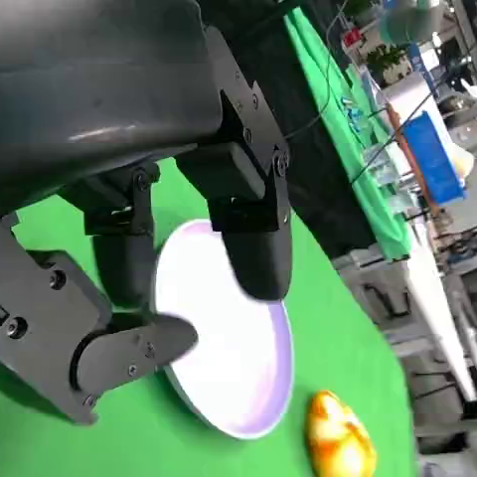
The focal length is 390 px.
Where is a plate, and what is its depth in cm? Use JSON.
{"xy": [238, 373], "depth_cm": 36.7}
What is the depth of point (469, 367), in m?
2.37
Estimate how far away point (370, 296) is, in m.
3.23
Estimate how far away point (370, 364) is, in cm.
69.2
